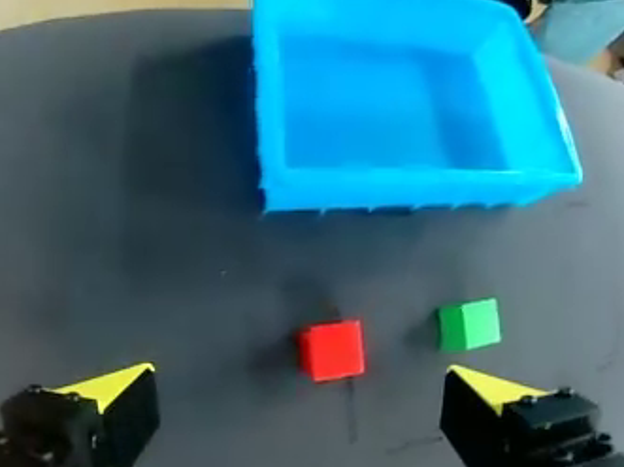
[request] Estimate depth: the spot at pixel (287, 100).
[reply] 27.2 cm.
[request] What's the z-distance of the green cube located at (468, 324) from the camera?
[reply] 23.3 cm.
[request] closer to camera: the blue box located at (398, 113) or the red cube located at (332, 349)?
[reply] The red cube.
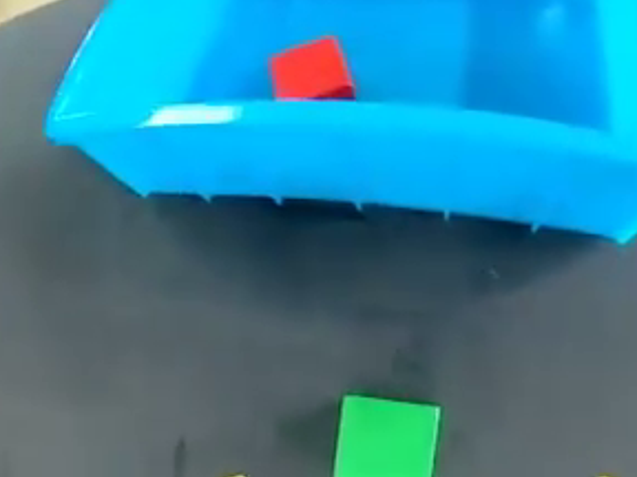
[request] Estimate depth: the green cube located at (383, 447).
[reply] 12.9 cm.
[request] What's the z-distance of the blue plastic box located at (397, 164) from the camera?
[reply] 14.5 cm.
[request] closer to camera: the red cube located at (312, 67) or the spot at pixel (434, 126)?
[reply] The spot at pixel (434, 126).
